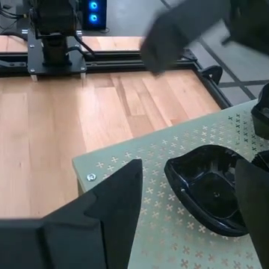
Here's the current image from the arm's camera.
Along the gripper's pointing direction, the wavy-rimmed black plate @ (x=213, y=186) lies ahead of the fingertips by 11 cm.
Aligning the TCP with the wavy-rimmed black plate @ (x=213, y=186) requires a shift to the right.
